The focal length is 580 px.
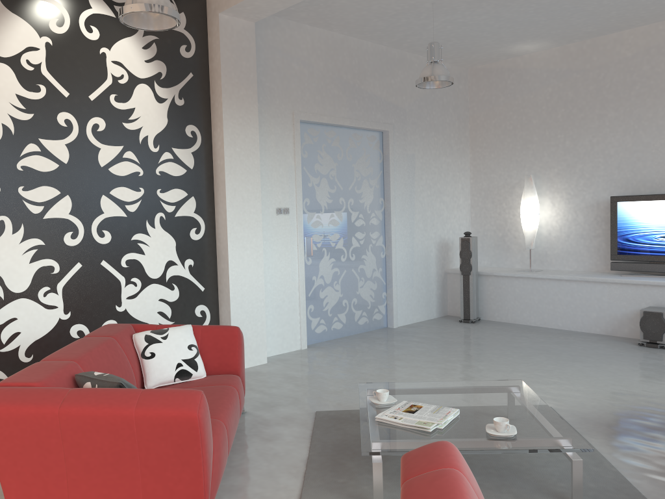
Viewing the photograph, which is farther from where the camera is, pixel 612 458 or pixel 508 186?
pixel 508 186

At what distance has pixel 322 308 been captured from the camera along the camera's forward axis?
21.6 ft

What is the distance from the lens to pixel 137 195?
16.3ft

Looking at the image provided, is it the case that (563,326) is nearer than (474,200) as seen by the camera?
Yes

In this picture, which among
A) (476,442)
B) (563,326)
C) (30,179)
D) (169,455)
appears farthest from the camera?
(563,326)

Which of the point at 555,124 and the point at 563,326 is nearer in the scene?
the point at 563,326

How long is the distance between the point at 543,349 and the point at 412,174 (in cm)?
279

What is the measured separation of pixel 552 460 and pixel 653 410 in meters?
1.27

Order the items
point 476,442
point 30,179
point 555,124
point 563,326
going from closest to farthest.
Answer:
point 476,442
point 30,179
point 563,326
point 555,124

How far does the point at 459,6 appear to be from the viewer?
19.1 ft

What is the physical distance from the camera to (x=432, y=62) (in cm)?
571

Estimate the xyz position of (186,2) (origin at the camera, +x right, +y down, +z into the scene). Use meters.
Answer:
(-1.33, -2.24, 5.24)

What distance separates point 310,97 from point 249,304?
7.78 ft

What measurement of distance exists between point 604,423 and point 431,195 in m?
4.41

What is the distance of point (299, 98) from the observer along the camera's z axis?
617cm

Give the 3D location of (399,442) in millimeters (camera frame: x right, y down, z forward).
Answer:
(330, 958, 2857)

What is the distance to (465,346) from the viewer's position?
615 centimetres

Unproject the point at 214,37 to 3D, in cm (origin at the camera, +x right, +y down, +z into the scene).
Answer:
(-109, -196, 531)

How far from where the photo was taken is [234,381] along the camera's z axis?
3688mm

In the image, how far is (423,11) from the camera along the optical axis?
233 inches

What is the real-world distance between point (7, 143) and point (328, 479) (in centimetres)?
333

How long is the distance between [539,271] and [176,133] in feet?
15.6

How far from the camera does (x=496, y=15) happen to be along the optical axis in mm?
6092
